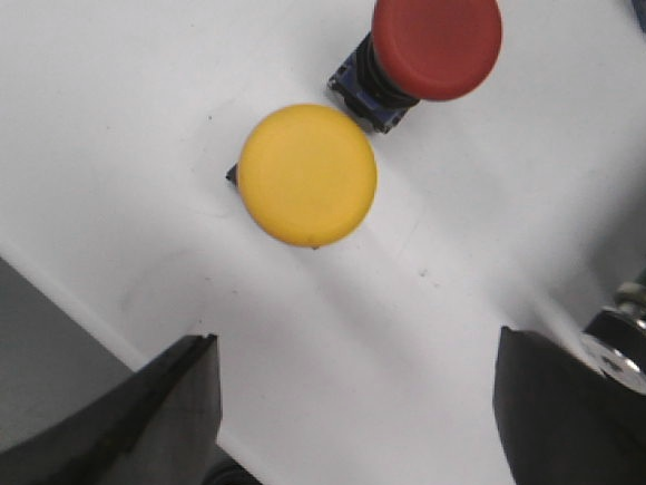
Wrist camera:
Question: If this photo were rotated a full 360 degrees, would the yellow button located at (x=305, y=166) end up to the left or right of the red button located at (x=437, y=47)?
Answer: left

Question: After turning the image a quarter turn counterclockwise, would the red button located at (x=437, y=47) sit below or above the yellow button located at (x=305, y=166)?
Answer: above

